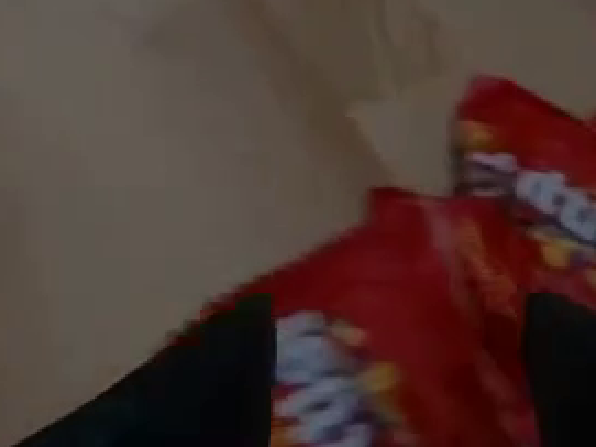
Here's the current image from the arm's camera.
Q1. Find the depth of pixel (x=227, y=382). Reply in plain English.
A1. The estimated depth of pixel (x=227, y=382) from the camera is 7.6 cm.

Q2. distance camera pixel (x=548, y=445)
Reply in plain English.
A2. The distance from the camera to pixel (x=548, y=445) is 9.6 cm.

Q3. How far is pixel (x=330, y=67) from me, looking through this camera? Reply in plain English.
A3. The image puts pixel (x=330, y=67) at a depth of 22.8 cm.

Q4. Depth order question: does pixel (x=234, y=404) come after pixel (x=67, y=111) going away from the camera?
A4. Nope.

Q5. So how far is pixel (x=234, y=404) from pixel (x=67, y=111)? Reply in plain English.
A5. The actual distance between pixel (x=234, y=404) and pixel (x=67, y=111) is close to 17.0 cm.

